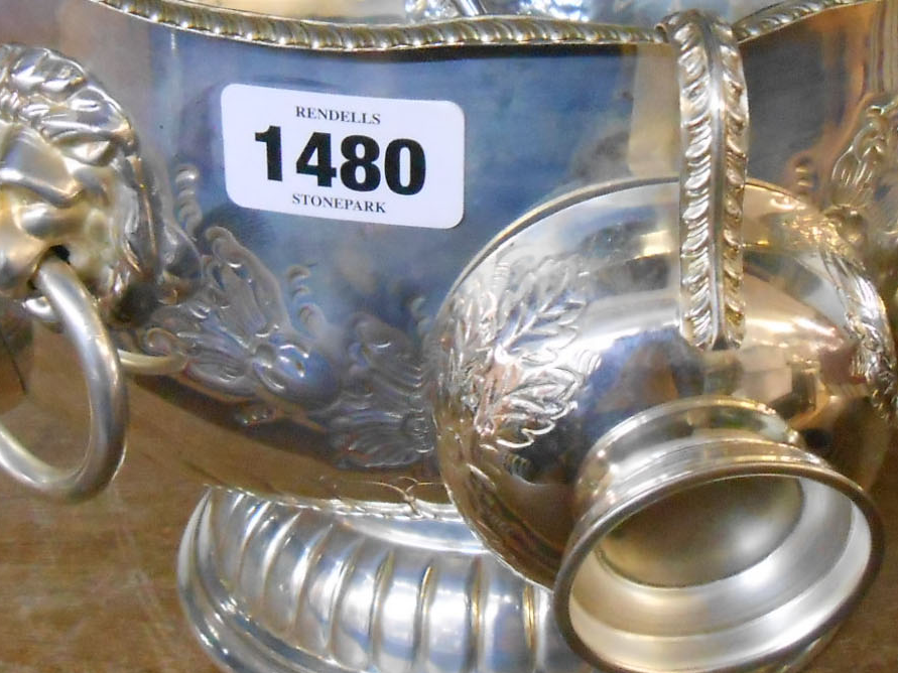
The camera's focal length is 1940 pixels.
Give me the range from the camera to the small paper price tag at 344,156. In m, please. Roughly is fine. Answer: Looks like 0.37 m.
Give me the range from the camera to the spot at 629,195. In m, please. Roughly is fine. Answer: Looks like 0.37 m.
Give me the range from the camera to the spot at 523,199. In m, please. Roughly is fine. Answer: Looks like 0.37 m.
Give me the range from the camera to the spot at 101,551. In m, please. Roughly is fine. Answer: Looks like 0.52 m.
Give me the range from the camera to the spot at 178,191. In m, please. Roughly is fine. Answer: Looks like 0.38 m.
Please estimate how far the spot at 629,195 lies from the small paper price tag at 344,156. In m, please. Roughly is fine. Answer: Best guess: 0.05 m.
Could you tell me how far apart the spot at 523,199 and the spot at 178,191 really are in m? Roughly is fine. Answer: Just about 0.07 m.
